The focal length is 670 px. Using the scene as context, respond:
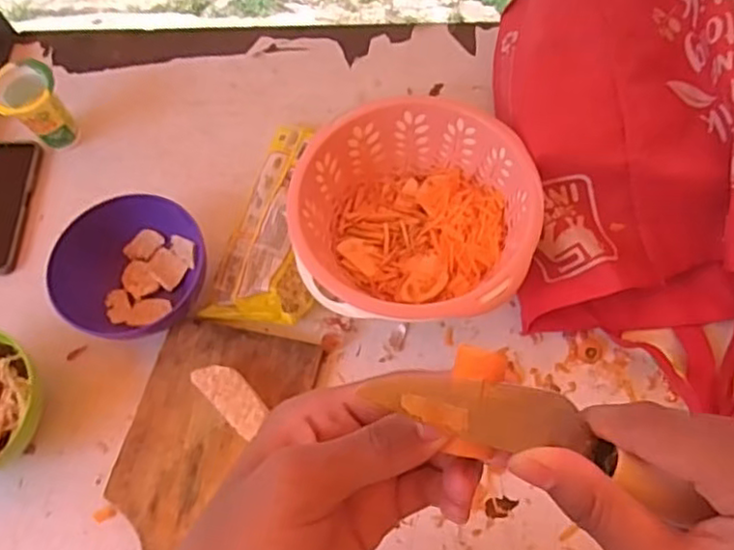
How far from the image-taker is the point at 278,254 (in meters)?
0.707

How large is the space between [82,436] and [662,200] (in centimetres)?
62.5

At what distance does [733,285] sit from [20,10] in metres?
2.184

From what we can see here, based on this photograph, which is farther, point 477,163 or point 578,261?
point 477,163

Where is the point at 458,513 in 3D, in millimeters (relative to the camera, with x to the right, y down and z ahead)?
(33, 85, 237)

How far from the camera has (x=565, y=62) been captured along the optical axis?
657 millimetres

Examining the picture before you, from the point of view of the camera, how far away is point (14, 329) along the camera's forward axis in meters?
0.744

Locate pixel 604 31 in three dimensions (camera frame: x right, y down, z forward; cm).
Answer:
(23.6, -24.3, 64.5)

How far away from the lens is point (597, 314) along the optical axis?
2.236ft

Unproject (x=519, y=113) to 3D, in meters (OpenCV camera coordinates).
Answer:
(0.160, -0.170, 0.688)

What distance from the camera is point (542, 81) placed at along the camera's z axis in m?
0.670

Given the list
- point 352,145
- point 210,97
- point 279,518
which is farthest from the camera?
point 210,97

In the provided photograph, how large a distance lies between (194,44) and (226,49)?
0.144 ft

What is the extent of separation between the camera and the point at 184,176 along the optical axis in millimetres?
806

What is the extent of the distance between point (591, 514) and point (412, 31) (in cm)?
76.3

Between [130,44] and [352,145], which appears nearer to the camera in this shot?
[352,145]

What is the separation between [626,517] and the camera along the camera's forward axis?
0.213m

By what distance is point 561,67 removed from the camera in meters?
0.659

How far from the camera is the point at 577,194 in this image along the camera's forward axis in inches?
26.33

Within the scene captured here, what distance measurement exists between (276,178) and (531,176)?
280 millimetres

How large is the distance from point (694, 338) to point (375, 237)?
34.7cm

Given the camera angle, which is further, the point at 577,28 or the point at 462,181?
the point at 462,181

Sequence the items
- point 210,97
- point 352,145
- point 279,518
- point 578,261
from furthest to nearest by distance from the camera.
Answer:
point 210,97, point 352,145, point 578,261, point 279,518
